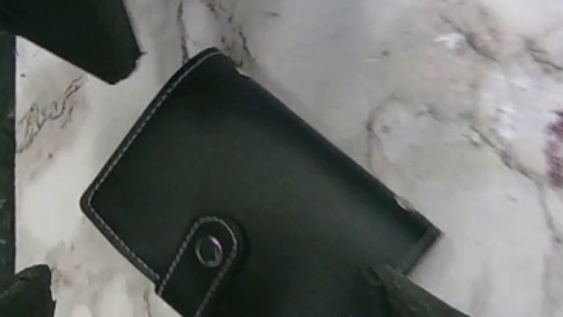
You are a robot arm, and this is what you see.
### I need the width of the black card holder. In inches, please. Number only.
3.9

